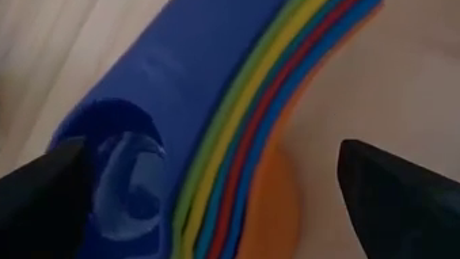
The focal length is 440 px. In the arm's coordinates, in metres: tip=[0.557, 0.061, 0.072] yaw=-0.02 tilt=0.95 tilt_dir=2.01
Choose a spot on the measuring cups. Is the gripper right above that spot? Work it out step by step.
Measuring cups: pixel (197, 137)
Spot straight below the gripper: (242, 172)
Offset right in the image: about -0.007 m
Offset up in the image: about 0.008 m
Image right, in the arm's axes = (cos(yaw), sin(yaw)) = (cos(-0.02), sin(-0.02)) = (1.000, -0.020)
Image up, in the arm's axes = (-sin(yaw), cos(yaw)) = (0.020, 1.000)
Move = offset right * image right + offset up * image up = -0.007 * (1.000, -0.020) + 0.008 * (0.020, 1.000) = (-0.007, 0.008) m
Target = tip + move = (0.557, 0.061) + (-0.007, 0.008) = (0.550, 0.069) m
Distance to move = sqrt((-0.007)^2 + 0.008^2) = 0.011 m
Lined up (within 0.02 m)? 0.011 < 0.02, so yes
